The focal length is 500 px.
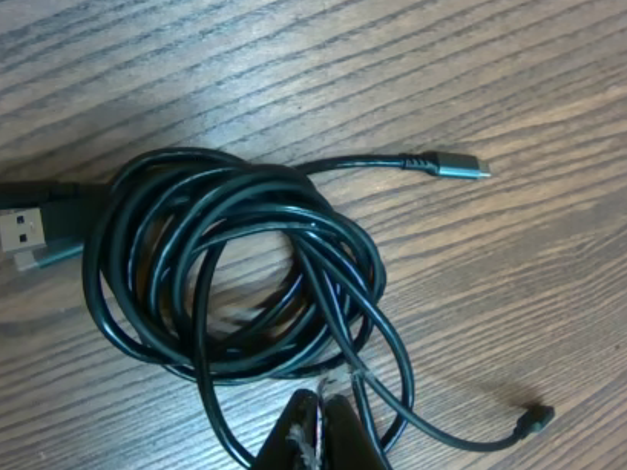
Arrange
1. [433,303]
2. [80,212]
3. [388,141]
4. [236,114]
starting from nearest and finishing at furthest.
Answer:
[80,212] → [236,114] → [388,141] → [433,303]

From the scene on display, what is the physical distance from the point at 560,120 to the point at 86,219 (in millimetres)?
208

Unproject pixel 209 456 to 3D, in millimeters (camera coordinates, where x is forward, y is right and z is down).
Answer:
(212, -45, 95)

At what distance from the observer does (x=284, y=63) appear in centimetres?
18.7

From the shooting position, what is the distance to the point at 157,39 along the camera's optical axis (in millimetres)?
172

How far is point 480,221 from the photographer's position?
0.753 feet

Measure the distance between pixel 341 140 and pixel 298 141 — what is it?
1.8 centimetres

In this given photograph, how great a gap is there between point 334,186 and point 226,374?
3.32 inches

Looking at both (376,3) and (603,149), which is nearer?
(376,3)

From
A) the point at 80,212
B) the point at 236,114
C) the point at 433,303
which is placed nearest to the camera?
the point at 80,212

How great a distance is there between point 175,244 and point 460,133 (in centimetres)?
13.2

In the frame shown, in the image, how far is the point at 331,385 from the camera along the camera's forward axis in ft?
0.729

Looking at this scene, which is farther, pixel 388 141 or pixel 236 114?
pixel 388 141

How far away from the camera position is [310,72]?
191mm

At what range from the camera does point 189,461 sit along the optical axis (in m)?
0.210

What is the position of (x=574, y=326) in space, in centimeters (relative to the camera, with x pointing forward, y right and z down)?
(26.3, 14.1, 5.0)

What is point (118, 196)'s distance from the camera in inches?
5.88

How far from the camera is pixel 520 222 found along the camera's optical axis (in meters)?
0.237

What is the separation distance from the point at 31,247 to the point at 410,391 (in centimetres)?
15.5

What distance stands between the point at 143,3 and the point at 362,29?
80 millimetres

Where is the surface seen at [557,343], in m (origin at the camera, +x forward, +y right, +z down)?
(0.262, 0.131, 0.059)

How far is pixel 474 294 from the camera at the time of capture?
0.780 feet

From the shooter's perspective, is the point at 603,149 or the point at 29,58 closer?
the point at 29,58
